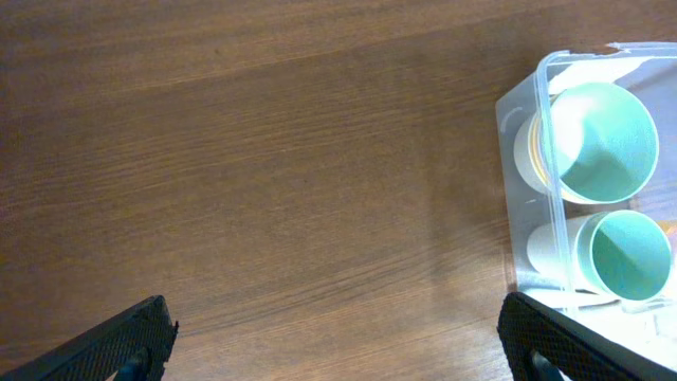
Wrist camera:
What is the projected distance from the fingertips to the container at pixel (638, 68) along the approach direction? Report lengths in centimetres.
28.7 centimetres.
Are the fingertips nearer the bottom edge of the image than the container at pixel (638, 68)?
Yes.
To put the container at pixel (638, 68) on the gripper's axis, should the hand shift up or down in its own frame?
Up.
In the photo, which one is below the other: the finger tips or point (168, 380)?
Point (168, 380).
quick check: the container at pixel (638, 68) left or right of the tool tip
Right.
